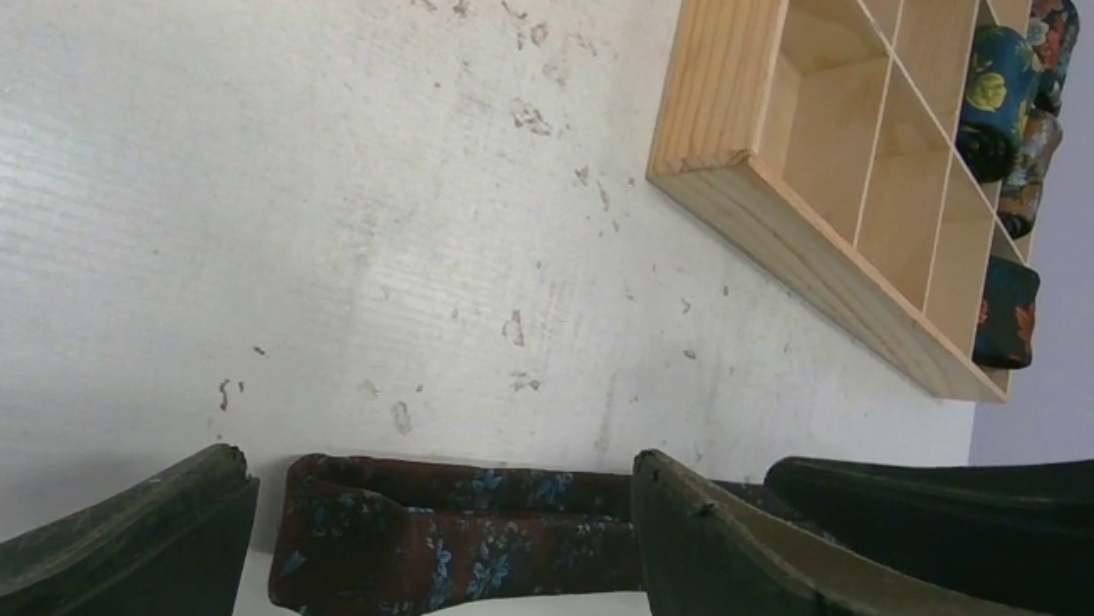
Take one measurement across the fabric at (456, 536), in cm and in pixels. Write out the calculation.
Real size ≈ 4.8 cm
Edge pixels: (454, 604), (460, 465)
Size in the image = √((460 − 454)² + (604 − 465)²) = 139 px
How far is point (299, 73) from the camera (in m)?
0.211
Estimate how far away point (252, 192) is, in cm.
20.5
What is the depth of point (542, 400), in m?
0.291
